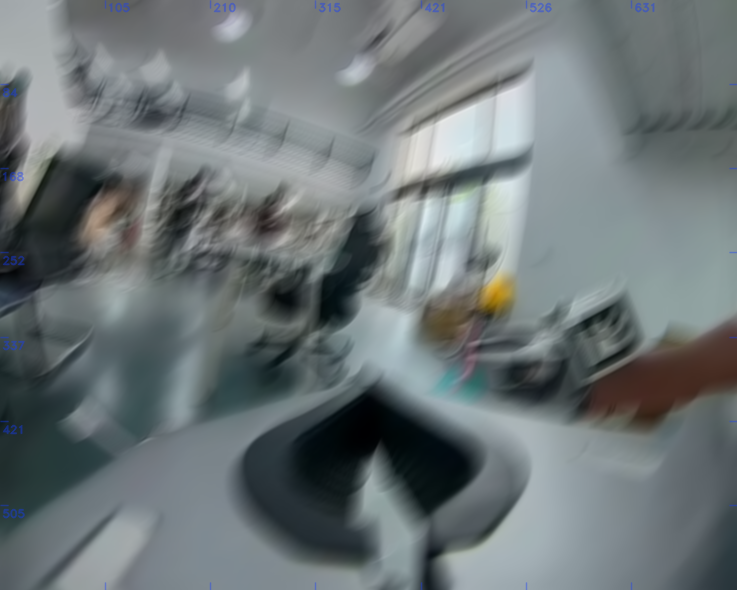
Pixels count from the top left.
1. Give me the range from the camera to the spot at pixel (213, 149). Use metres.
3.8 m
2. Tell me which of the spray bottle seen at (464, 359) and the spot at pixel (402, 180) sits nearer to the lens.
the spray bottle seen at (464, 359)
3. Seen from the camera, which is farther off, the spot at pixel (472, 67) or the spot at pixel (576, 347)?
the spot at pixel (472, 67)
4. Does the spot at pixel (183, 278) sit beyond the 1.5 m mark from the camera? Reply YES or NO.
YES
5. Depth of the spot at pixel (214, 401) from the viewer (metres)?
0.9 m
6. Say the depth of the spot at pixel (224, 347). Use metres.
1.4 m
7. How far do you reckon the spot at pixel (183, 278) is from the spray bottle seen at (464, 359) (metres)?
3.5 m
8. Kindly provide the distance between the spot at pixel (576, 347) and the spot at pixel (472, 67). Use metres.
5.1 m
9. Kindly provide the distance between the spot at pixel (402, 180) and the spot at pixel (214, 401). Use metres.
5.5 m
